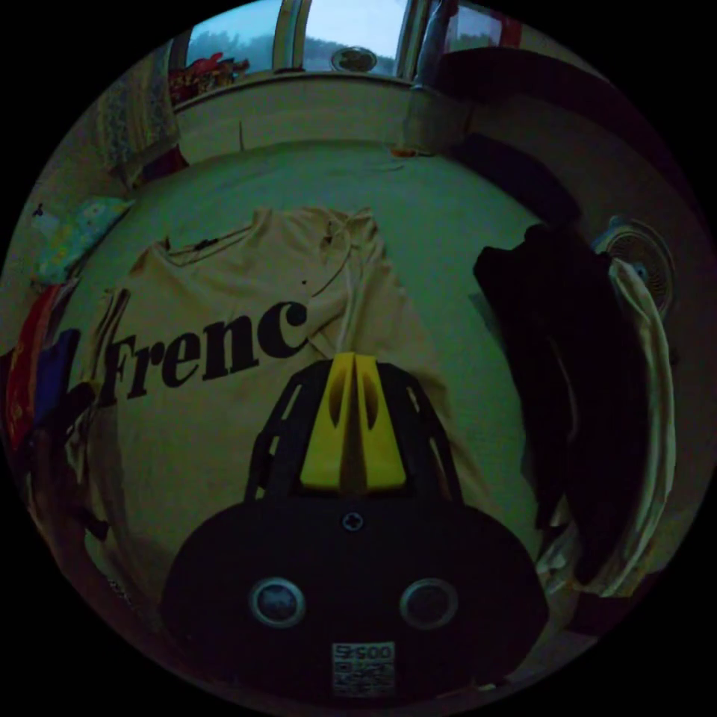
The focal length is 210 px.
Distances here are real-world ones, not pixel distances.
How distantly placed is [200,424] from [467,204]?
90.5 centimetres

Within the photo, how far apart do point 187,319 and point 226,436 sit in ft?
0.673

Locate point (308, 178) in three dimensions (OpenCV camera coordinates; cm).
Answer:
(-16.2, -62.7, 54.3)

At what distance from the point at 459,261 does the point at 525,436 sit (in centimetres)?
33.8

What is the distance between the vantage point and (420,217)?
438mm

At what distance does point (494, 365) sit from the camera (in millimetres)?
270

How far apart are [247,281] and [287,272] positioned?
0.069 m

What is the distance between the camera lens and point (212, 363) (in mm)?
249

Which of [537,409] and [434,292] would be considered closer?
[537,409]

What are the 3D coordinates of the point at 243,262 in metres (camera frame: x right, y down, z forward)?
(-0.199, -0.180, 0.319)

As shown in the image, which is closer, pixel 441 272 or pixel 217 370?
pixel 217 370

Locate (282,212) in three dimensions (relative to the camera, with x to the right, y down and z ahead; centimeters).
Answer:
(-15.9, -32.8, 37.3)

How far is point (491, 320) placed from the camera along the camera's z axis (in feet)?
1.002

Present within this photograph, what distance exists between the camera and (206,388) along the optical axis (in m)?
0.235

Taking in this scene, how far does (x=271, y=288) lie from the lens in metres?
0.299

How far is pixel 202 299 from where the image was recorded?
28.5 centimetres

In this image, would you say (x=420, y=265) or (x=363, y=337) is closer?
(x=363, y=337)

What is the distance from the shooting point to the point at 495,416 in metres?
0.239

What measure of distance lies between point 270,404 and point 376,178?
78.6 centimetres

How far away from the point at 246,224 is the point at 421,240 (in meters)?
0.382

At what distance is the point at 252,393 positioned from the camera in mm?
237
